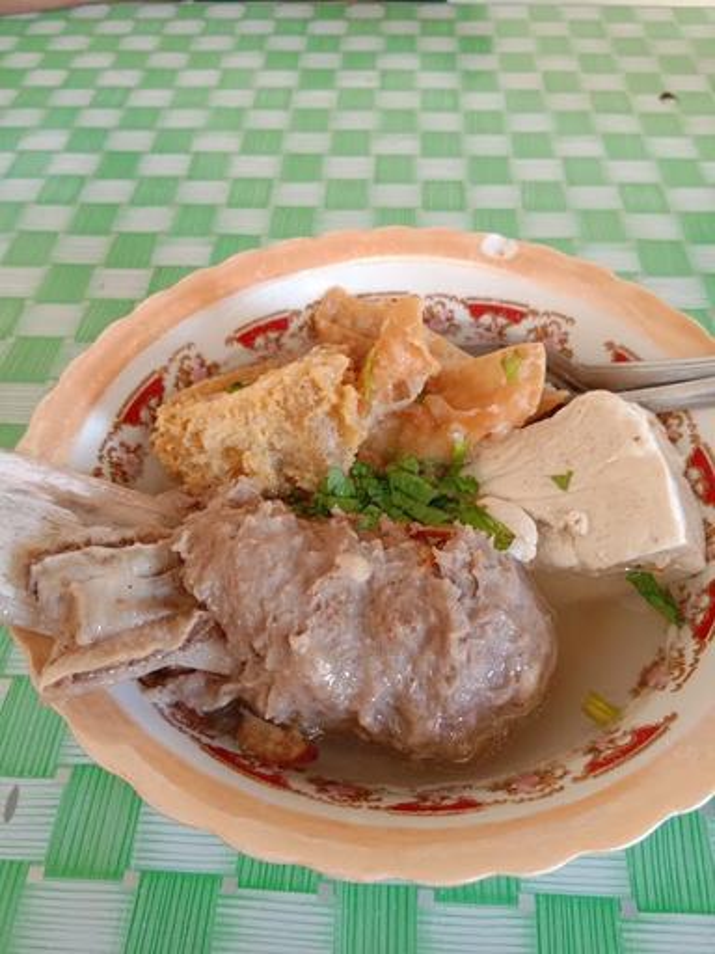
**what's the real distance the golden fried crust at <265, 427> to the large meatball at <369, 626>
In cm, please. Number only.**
7

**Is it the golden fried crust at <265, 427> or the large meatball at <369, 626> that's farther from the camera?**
golden fried crust

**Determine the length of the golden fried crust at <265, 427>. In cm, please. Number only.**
6

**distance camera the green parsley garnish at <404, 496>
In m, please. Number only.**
0.33

